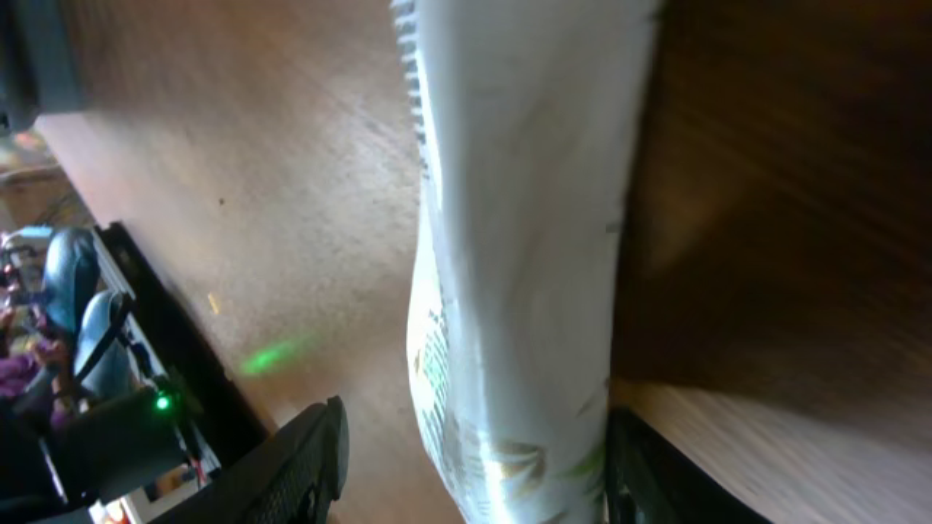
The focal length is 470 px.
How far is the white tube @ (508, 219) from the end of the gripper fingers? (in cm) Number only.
4.8
